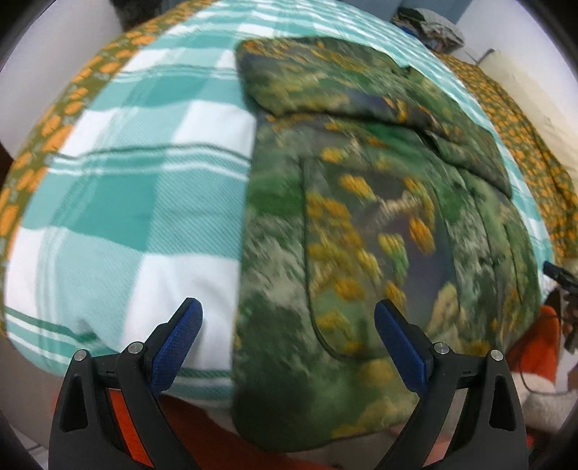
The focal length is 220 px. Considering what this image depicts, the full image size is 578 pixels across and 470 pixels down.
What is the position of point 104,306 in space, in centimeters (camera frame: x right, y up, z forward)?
(-13.2, -5.0, 11.5)

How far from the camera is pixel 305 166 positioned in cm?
15.5

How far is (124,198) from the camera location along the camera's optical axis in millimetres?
147

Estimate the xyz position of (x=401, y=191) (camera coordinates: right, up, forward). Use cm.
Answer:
(9.4, 3.9, 16.4)

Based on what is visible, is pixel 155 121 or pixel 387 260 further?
pixel 155 121

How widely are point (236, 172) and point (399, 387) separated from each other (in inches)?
7.88

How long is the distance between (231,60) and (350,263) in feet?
1.08

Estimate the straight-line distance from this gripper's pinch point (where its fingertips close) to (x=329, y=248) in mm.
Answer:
39

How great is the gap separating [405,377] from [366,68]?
0.37 metres

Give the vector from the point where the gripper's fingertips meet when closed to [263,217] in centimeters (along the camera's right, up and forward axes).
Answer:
(-1.5, 4.8, 0.8)

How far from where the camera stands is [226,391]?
4.40 inches

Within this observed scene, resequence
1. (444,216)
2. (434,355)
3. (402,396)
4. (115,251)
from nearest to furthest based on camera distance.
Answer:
(434,355), (402,396), (115,251), (444,216)

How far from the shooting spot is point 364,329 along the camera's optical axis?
0.388 ft

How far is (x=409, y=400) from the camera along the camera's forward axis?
0.10m

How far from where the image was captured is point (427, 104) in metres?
0.23

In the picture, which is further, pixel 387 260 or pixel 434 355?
pixel 387 260

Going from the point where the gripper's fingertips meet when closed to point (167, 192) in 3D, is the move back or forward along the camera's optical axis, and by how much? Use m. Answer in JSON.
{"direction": "forward", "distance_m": 0.026}

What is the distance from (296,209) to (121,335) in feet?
0.50

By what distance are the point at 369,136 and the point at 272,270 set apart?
16.2 centimetres

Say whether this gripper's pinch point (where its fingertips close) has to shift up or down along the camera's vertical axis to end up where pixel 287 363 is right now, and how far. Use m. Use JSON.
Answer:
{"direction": "down", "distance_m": 0.030}

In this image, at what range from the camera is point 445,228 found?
166 mm

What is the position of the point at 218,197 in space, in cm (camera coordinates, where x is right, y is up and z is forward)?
(-5.3, 3.1, 16.2)

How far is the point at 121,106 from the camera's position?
181 mm

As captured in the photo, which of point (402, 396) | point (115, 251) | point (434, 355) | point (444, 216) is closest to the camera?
point (434, 355)

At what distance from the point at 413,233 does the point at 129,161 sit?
25.1 centimetres

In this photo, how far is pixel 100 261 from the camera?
0.406 feet

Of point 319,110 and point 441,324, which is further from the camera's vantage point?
point 319,110
